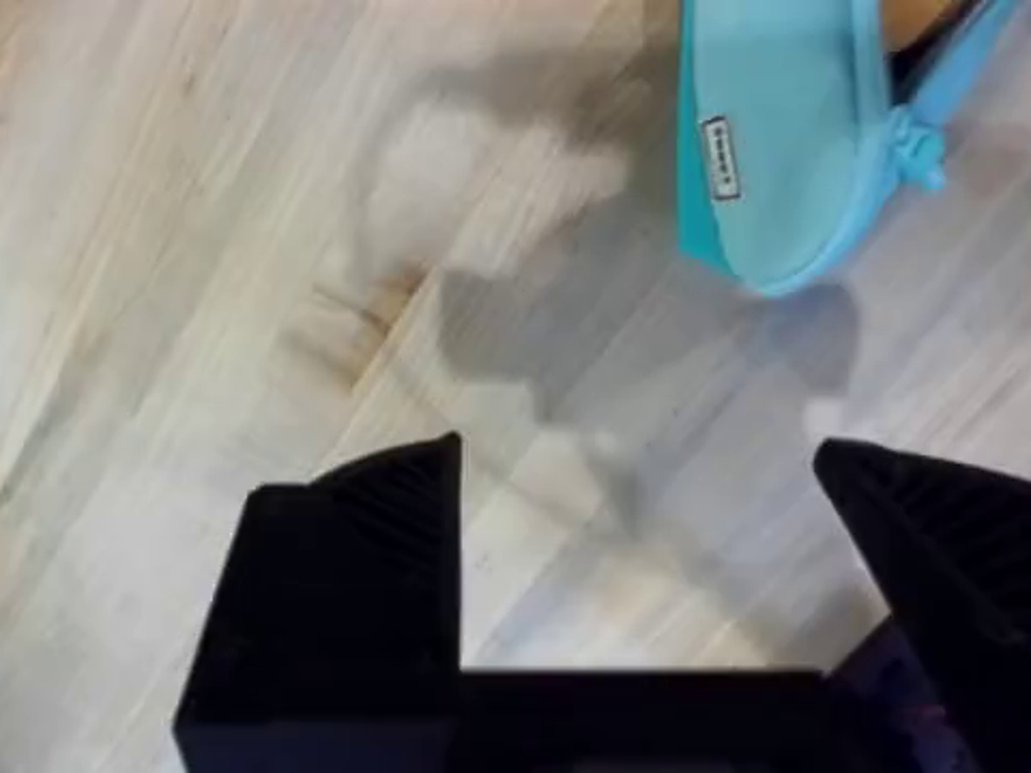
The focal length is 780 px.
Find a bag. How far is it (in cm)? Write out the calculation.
Pixel: (782, 151)
Endpoints: (678, 143), (942, 151)
Size in pixels = sqrt((942 - 678)^2 + (151 - 143)^2) = 264 px
Actual size: about 10.3 cm
Depth = focal length * actual size / size in pixels = 780 * 10.3 / 264 = 30.4 cm
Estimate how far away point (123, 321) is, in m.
0.41
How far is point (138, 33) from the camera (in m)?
0.37
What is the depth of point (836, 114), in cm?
26.7
